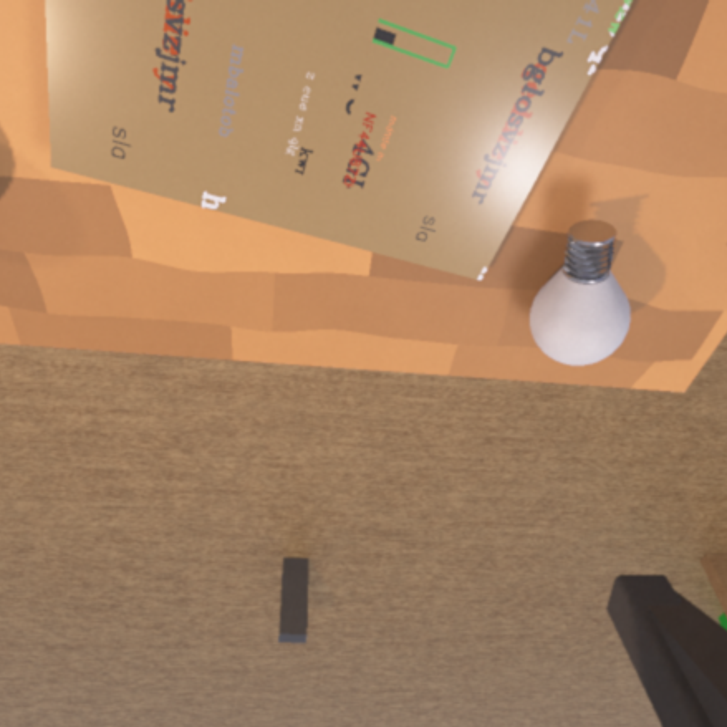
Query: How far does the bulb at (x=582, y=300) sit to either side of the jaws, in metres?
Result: Right: 0.139 m.
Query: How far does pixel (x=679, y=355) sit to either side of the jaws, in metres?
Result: Right: 0.245 m.
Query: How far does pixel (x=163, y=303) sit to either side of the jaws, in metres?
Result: Left: 0.111 m.
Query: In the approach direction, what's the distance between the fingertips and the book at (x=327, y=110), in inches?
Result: 10.1 in.
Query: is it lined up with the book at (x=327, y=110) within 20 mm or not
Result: No.
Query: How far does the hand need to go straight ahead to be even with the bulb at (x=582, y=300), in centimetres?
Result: 25.8 cm.
